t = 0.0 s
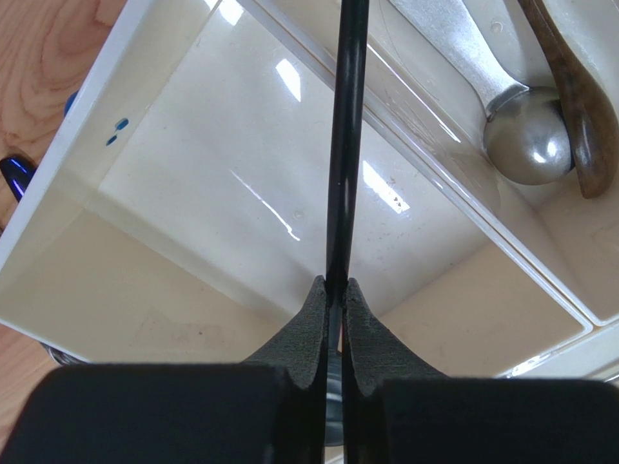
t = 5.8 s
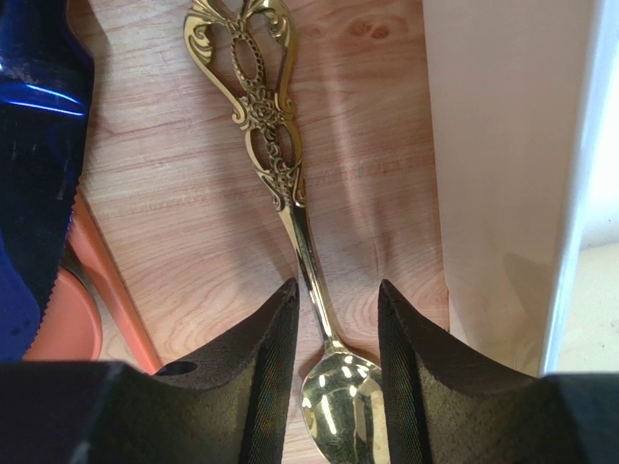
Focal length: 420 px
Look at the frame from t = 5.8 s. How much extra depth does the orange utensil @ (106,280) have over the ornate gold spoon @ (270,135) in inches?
About 1 inch further away.
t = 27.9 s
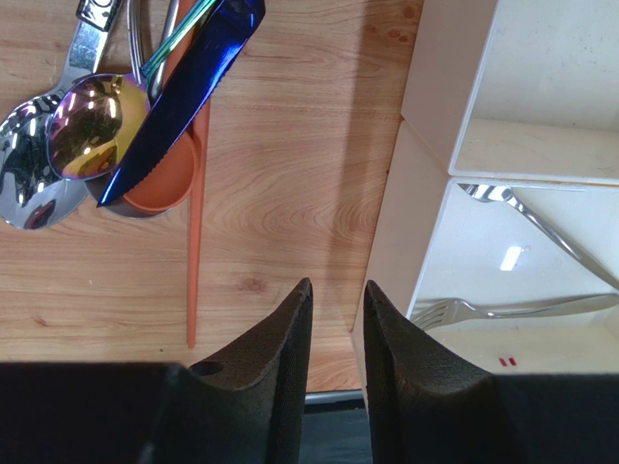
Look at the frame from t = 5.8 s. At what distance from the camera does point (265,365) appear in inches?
It's 3 inches away.
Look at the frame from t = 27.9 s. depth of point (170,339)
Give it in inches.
Approximately 11 inches.
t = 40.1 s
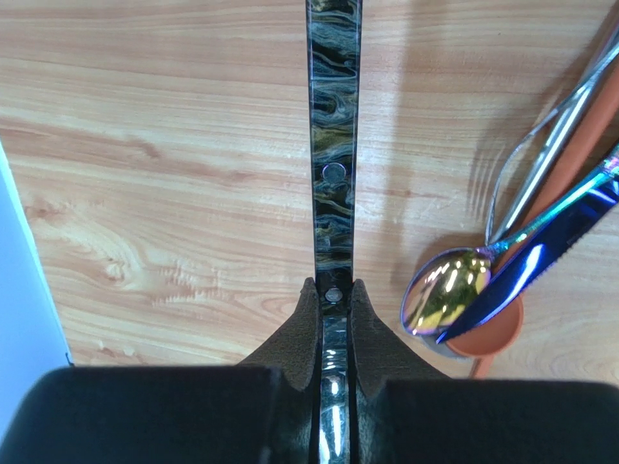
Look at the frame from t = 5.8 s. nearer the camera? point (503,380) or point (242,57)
That would be point (503,380).
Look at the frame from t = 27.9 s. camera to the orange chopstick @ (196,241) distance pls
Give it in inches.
10 inches or so.
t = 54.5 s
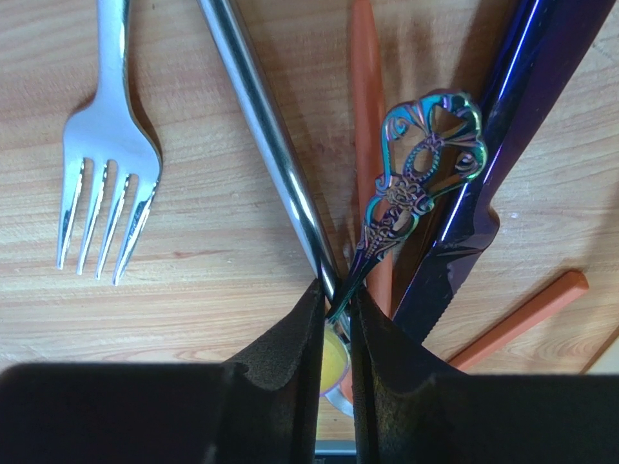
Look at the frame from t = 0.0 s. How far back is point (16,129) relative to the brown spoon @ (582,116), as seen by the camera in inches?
Point (16,129) is farther by 2 inches.
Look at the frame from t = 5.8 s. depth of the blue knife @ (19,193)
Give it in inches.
It's roughly 4 inches from the lens.
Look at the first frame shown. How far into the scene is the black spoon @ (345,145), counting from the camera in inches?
4 inches from the camera.
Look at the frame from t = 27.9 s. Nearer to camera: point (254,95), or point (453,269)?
point (254,95)
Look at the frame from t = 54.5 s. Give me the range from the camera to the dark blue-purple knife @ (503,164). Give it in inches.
4 inches, roughly.
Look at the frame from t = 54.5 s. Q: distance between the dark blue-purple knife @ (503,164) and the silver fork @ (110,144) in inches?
About 4 inches, straight-line.
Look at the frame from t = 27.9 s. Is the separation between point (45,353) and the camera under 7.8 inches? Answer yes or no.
No.
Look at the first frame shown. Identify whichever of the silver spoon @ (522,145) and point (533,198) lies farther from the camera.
point (533,198)
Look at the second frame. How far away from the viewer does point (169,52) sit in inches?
Approximately 4 inches.
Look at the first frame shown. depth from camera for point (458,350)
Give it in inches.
The depth is 7 inches.
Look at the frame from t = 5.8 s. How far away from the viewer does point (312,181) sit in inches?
Maybe 5 inches.
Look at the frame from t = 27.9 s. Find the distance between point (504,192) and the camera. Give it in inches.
Roughly 9 inches.
